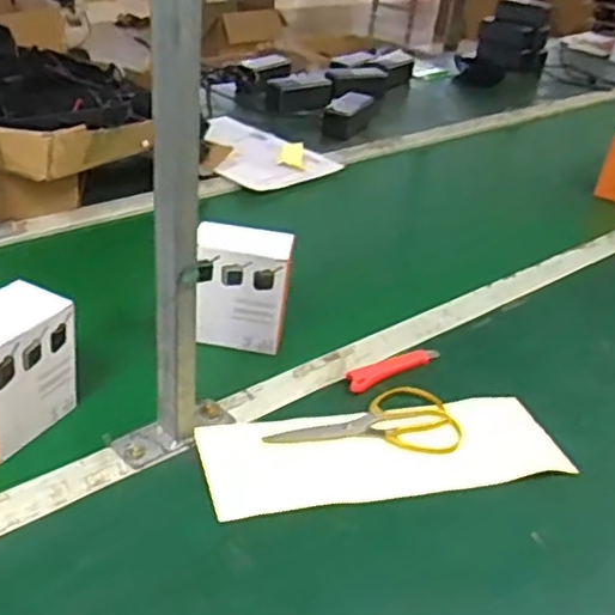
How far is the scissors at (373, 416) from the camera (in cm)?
69.3
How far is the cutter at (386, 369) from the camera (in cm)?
76.2
